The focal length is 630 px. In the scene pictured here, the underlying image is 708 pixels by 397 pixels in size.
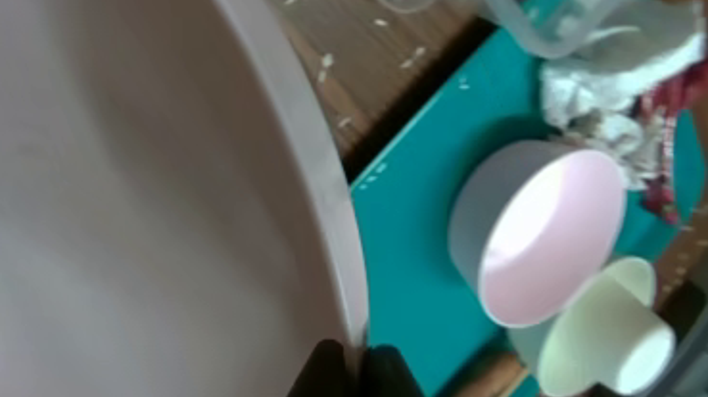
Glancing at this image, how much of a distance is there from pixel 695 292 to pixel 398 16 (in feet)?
1.558

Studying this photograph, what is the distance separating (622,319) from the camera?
42.5 cm

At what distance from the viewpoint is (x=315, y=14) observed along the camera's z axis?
28.2 cm

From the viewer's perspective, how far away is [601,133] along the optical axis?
0.383 meters

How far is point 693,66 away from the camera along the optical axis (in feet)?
1.291

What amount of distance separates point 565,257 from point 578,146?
0.293 feet

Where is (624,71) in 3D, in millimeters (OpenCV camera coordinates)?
(148, -69, 335)

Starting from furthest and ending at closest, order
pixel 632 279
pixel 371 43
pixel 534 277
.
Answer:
pixel 632 279, pixel 534 277, pixel 371 43

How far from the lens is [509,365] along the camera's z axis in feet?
1.508

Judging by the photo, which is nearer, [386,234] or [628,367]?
[386,234]

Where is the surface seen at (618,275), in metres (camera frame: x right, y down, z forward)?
(0.188, 0.054, 0.447)

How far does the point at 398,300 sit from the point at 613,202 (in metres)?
0.148

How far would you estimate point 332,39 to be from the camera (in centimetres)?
29.3

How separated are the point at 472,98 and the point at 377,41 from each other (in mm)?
77

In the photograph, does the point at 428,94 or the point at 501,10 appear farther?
the point at 428,94

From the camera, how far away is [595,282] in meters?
0.444

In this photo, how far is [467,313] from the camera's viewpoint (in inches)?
17.40
